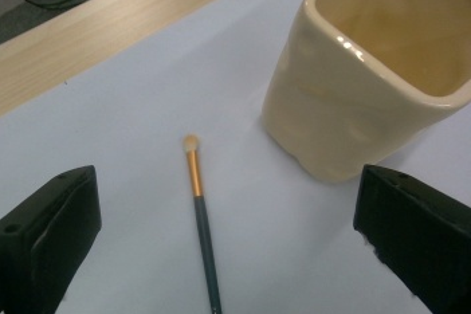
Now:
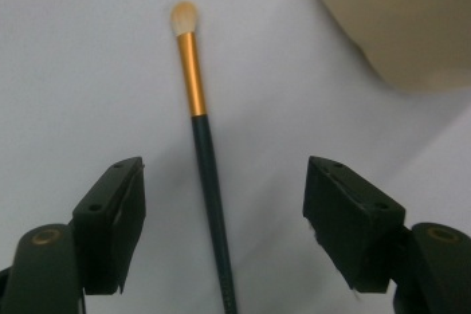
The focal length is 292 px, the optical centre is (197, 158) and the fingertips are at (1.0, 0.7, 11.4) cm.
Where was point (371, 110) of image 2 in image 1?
[310, 195]
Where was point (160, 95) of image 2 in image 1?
[174, 185]
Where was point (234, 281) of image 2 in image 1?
[222, 306]
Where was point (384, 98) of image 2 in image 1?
[317, 188]
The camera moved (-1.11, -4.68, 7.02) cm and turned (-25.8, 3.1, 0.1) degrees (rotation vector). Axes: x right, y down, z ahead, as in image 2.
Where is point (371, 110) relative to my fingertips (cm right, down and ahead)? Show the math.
Match in image 1: (310, 195)
Lens distortion: small
With the camera's turn undone = (310, 195) rotated by (25.8, -3.1, -0.1) degrees = (297, 60)
Parallax in x = 297 - 371 = -74 px
Pixels from centre = 297 - 197 = 100 px
Depth = (focal length × move right - pixels from centre × move ahead) / parallax = (292 × (-1.11) - 100 × 7.02) / (-74) = (-324.12 - 702) / (-74) = -1026.12 / (-74) = 13.9 cm
Right of the camera = (x - centre x) × depth / focal length = (371 - 197) × 13.9 / 292 = 8.3 cm
Down from the camera = (y - centre y) × depth / focal length = (110 - 158) × 13.9 / 292 = -2.3 cm
From the fingertips = (right, down, depth) - fingertips = (8.3, -2.3, 13.9) - (1.0, 0.7, 11.4) = (7.3, -3.0, 2.5) cm
Would the fingertips close on that exact spot? no
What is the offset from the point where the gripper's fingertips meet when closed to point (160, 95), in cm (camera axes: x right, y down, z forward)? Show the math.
Match in image 1: (174, 185)
Lens distortion: small
With the camera's turn undone = (174, 185) rotated by (25.8, -3.1, -0.1) degrees = (156, 48)
Parallax in y = 48 - 95 = -47 px
Pixels from centre = 48 - 158 = -110 px
Depth = (focal length × move down - pixels from centre × move ahead) / parallax = (292 × (-4.68) - (-110) × 7.02) / (-47) = (-1366.56 - (-772.2)) / (-47) = -594.36 / (-47) = 12.6 cm
Right of the camera = (x - centre x) × depth / focal length = (160 - 197) × 12.6 / 292 = -1.6 cm
Down from the camera = (y - centre y) × depth / focal length = (95 - 158) × 12.6 / 292 = -2.7 cm
From the fingertips = (right, down, depth) - fingertips = (-1.6, -2.7, 12.6) - (1.0, 0.7, 11.4) = (-2.6, -3.4, 1.2) cm
Would the fingertips close on that exact spot? no
